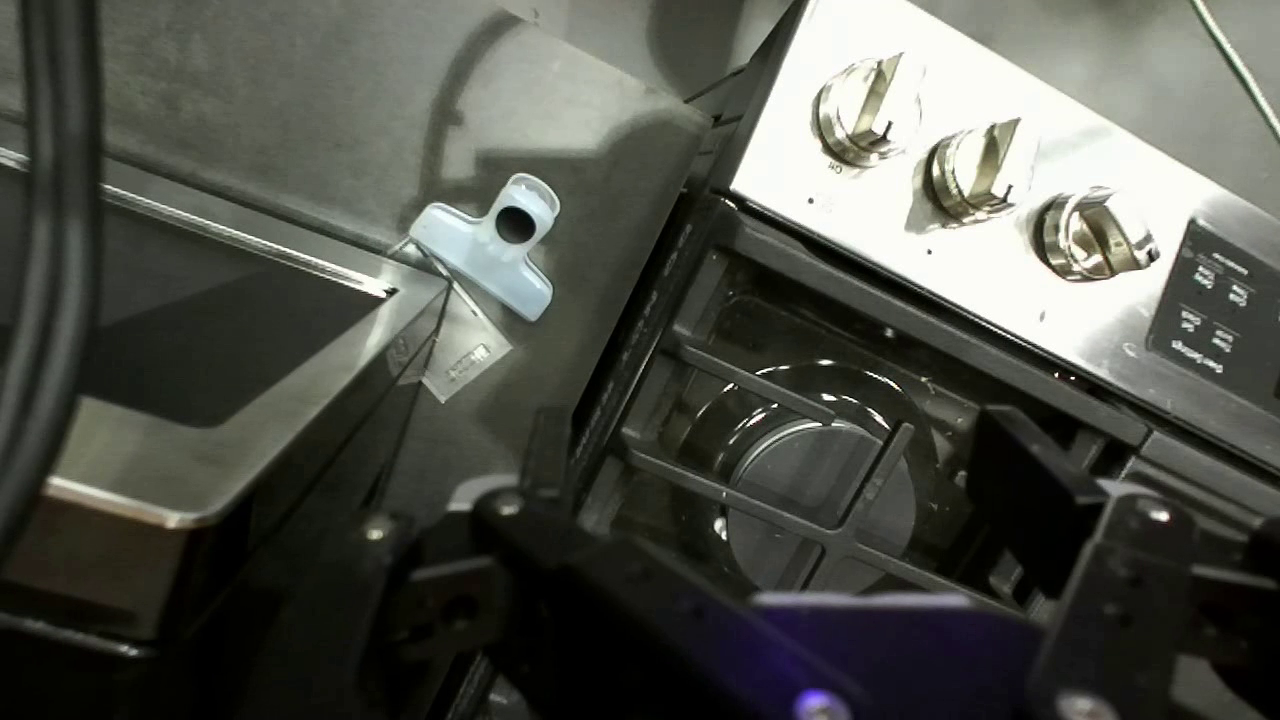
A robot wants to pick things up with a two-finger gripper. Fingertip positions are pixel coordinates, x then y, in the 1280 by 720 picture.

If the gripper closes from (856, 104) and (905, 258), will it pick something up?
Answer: No

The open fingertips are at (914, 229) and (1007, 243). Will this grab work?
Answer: No

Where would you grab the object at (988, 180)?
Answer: [[958, 239], [1000, 112]]

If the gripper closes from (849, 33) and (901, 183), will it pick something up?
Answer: Yes

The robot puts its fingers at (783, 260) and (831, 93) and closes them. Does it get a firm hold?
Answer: No

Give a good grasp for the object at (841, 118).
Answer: [[829, 53], [902, 173]]

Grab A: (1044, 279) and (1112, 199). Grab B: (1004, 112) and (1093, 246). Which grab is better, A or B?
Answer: A

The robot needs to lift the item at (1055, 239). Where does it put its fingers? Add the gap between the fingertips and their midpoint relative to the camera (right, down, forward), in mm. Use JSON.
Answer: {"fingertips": [[1072, 174], [1106, 296]], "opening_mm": 68, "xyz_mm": [238, -66, 390]}

